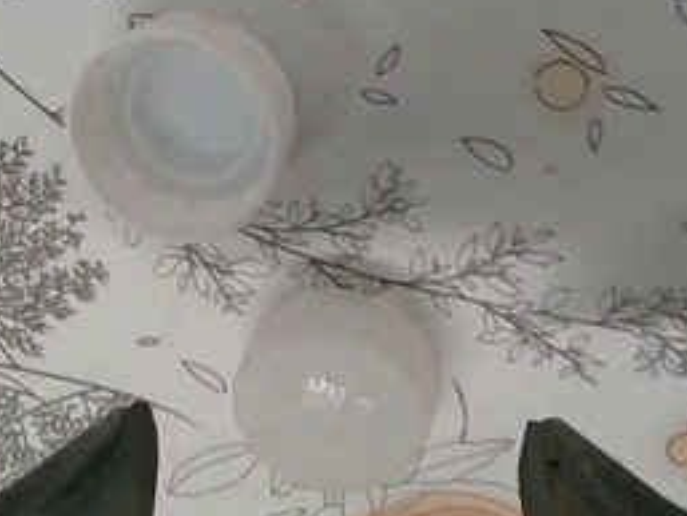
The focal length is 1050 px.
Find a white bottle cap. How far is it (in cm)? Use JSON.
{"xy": [180, 108], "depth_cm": 15.2}
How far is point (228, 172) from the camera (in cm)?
15.4
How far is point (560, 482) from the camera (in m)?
0.121
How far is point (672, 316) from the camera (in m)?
0.161
